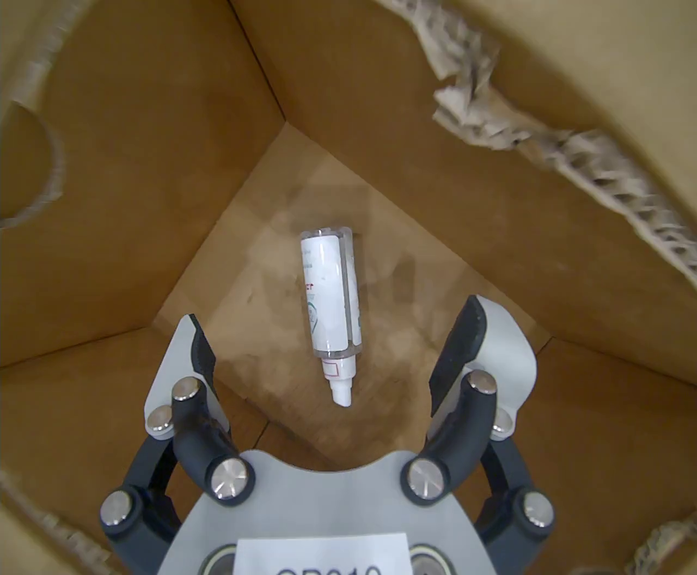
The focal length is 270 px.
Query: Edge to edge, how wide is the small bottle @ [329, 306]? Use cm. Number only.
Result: 3.8
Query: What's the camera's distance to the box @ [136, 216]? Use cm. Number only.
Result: 15.3
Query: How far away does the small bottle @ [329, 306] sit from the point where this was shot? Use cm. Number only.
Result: 19.2
